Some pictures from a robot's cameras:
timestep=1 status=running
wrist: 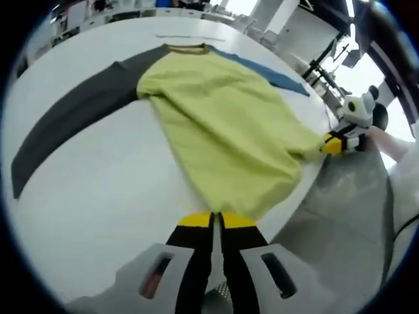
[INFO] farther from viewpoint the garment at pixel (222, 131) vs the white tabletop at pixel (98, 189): The garment
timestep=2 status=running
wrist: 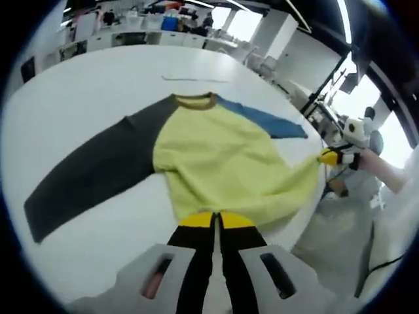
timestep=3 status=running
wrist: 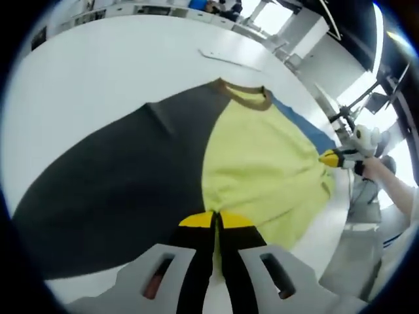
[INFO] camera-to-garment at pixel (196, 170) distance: 13.8 centimetres
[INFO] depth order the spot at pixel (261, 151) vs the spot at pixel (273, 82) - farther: The spot at pixel (273, 82)
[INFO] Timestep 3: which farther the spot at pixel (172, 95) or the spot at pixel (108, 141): The spot at pixel (172, 95)
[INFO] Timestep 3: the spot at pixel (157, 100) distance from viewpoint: 16.2 centimetres
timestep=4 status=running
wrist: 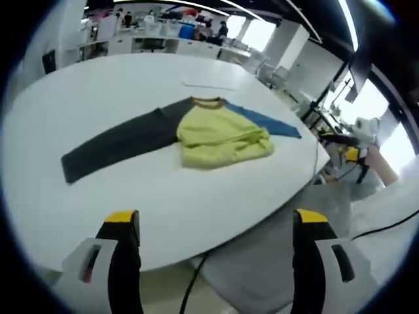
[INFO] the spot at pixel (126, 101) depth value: 37.1 centimetres
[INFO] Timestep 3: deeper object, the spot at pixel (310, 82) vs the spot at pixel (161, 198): The spot at pixel (310, 82)
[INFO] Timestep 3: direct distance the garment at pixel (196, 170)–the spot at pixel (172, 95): 11.4 centimetres
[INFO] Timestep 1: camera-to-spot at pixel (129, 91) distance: 16.3 centimetres
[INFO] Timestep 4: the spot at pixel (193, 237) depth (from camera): 21.7 centimetres
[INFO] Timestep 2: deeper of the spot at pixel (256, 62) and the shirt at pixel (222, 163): The spot at pixel (256, 62)
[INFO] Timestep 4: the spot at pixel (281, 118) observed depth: 67.0 centimetres
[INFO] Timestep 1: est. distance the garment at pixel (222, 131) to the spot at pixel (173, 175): 8.1 centimetres
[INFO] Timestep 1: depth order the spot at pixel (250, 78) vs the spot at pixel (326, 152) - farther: The spot at pixel (250, 78)
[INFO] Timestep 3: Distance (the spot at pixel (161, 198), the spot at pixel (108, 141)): 8.0 centimetres
